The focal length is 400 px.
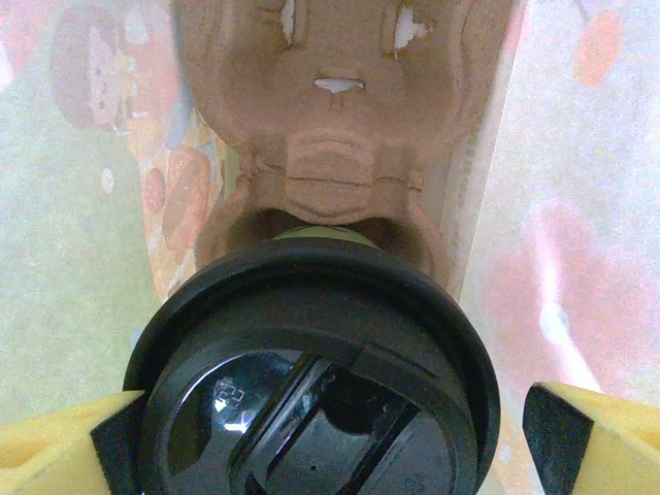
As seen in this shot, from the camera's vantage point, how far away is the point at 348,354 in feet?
0.252

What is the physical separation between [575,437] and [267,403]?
2.38 inches

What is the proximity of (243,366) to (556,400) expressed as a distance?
0.064 meters

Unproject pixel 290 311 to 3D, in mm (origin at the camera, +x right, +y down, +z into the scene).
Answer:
(-9, 13, 83)

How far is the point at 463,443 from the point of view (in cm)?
8.5

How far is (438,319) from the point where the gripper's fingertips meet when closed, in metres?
0.031

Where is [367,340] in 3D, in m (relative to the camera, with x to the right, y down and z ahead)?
(0.007, 0.018, 0.079)

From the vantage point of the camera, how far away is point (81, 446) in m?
0.069

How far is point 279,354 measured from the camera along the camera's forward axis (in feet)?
0.265

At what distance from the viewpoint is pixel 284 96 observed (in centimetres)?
14.6

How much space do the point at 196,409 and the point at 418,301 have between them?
0.179ft

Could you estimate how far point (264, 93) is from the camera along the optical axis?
145mm

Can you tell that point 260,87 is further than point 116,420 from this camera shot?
Yes

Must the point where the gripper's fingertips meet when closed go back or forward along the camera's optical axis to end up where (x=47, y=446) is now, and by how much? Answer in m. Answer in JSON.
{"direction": "back", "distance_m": 0.025}

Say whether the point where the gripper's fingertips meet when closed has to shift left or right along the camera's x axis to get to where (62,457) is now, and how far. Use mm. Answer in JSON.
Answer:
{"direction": "left", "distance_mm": 46}

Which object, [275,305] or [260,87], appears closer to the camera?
[275,305]

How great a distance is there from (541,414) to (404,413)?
3.1 cm

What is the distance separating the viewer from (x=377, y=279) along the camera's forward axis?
3.73 inches

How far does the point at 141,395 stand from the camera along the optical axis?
0.289ft

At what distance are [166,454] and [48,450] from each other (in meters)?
0.023

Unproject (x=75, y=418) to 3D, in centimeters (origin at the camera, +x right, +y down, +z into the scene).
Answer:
(-4.9, 3.3, 7.6)

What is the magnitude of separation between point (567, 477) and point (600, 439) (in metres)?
0.016

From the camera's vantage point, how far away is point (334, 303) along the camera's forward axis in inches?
3.41

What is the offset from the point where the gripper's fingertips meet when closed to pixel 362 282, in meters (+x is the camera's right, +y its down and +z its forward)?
(0.005, -0.029, 0.002)

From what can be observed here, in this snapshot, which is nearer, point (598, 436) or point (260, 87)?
point (598, 436)
